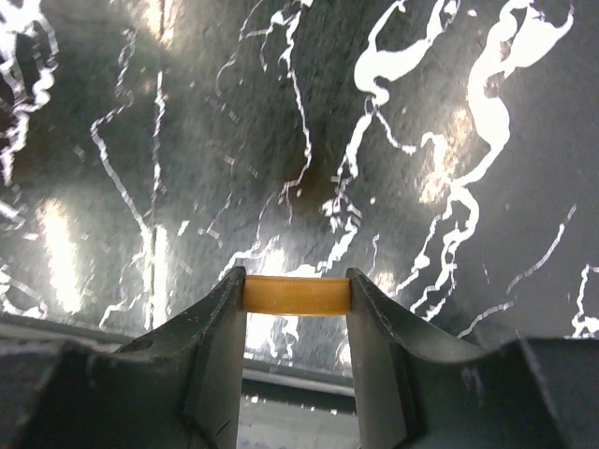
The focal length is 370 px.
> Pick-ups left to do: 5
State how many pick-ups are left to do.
There are 5 pick-ups left to do.
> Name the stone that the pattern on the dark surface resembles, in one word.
marble
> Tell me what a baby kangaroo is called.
A baby kangaroo is called a joey.
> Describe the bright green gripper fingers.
The gripper fingers are not green; they are black or dark grey.
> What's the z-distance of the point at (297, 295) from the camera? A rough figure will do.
The camera is 13 centimetres from the point at (297, 295).
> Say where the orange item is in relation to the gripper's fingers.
between the fingertips
